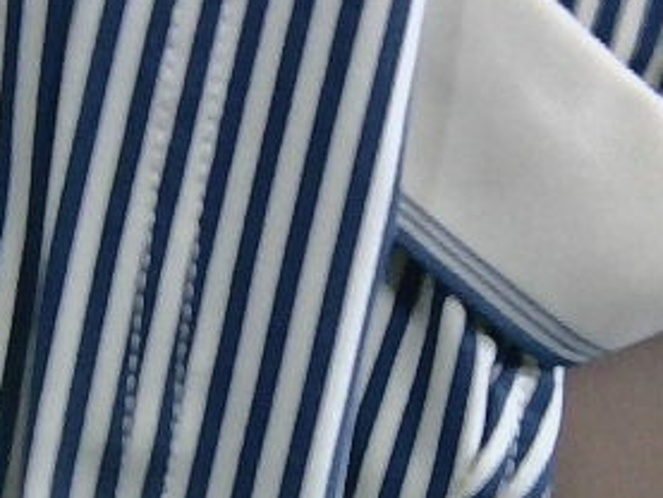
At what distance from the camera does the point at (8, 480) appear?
about 5.6 inches
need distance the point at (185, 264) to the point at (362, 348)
about 1.0 inches
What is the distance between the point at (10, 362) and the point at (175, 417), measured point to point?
about 0.9 inches
